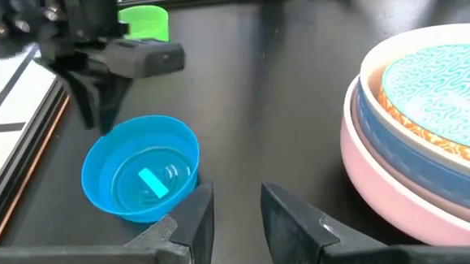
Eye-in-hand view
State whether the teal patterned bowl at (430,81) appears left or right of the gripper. right
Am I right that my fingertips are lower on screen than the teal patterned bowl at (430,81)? yes
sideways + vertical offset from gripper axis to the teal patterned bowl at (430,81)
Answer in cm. right by 14.0 cm / up by 3.8 cm
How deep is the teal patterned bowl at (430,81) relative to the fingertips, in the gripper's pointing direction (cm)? 8.9 cm
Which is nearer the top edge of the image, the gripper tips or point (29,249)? the gripper tips
